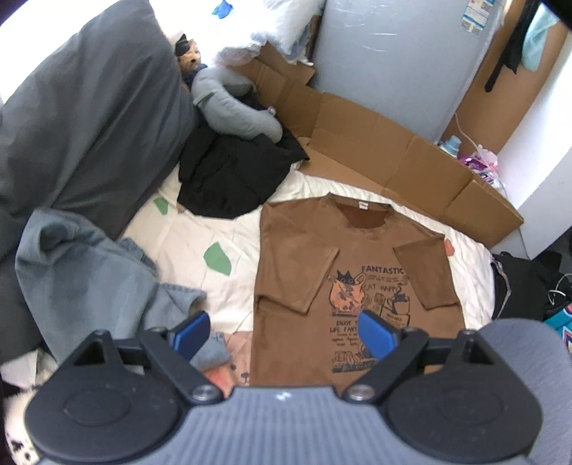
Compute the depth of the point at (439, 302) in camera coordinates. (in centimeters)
around 55.7 cm

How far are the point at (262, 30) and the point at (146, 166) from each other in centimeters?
around 44.7 cm

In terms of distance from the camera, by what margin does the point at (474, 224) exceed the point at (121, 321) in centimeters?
around 33.0 cm

